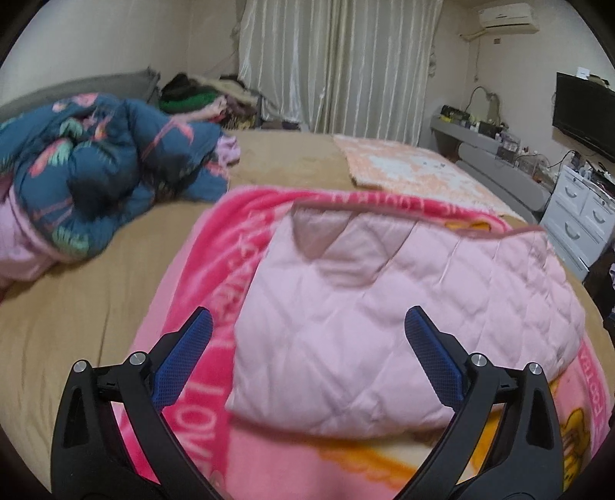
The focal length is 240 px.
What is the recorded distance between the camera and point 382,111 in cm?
226.9

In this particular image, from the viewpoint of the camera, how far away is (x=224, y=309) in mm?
315

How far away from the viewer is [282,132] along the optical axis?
1.400m

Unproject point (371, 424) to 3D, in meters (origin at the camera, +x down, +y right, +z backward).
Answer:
(0.154, 0.055, -0.154)

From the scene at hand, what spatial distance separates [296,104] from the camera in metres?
2.266

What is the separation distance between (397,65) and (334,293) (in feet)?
9.169

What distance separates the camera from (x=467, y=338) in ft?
0.616

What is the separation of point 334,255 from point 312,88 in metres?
2.460

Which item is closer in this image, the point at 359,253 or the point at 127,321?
the point at 359,253

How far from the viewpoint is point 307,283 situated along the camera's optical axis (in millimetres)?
242

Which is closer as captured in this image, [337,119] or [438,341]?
[438,341]

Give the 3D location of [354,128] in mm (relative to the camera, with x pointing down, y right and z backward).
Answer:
(-1305, 528, -2389)

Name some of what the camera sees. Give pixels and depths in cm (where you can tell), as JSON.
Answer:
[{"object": "pale pink quilted garment", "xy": [399, 314], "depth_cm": 21.0}, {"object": "bright pink printed blanket", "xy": [238, 246], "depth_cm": 42.4}, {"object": "crumpled blue flamingo-print duvet", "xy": [96, 173]}, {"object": "orange-and-white blanket", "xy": [415, 173], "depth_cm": 93.5}, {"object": "tan bed", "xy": [77, 307]}]

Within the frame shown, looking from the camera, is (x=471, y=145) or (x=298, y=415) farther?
(x=471, y=145)

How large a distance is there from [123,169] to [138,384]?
2.033 feet

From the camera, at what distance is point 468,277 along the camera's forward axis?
9.37 inches

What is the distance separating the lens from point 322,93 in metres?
2.097

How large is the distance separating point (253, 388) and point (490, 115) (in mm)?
2942
